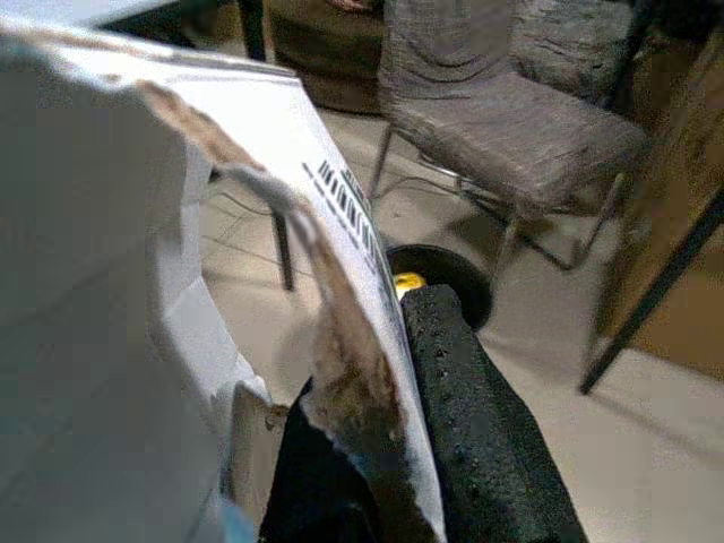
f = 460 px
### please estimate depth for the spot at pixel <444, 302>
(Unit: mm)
84 mm

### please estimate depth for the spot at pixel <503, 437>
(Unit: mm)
61 mm

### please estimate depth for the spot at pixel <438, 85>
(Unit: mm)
1034 mm

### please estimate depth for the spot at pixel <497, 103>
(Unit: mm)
1015 mm

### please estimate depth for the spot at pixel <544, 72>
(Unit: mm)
1223 mm

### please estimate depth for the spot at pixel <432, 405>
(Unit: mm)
65 mm

